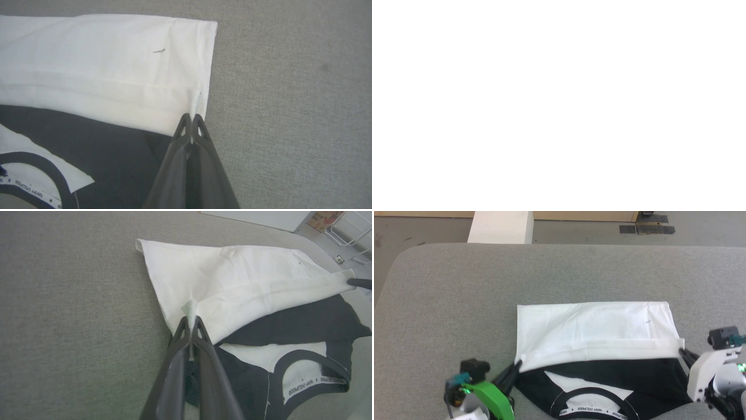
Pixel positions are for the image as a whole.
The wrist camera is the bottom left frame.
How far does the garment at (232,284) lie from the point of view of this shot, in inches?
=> 7.9 inches.
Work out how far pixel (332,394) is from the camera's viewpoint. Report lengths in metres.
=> That's 0.184 metres.
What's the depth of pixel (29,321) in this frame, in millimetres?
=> Approximately 122 millimetres.
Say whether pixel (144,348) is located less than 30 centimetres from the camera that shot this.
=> Yes.
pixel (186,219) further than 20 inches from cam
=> No.
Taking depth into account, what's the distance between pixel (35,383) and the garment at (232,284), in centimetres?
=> Somewhere around 22.8 centimetres.
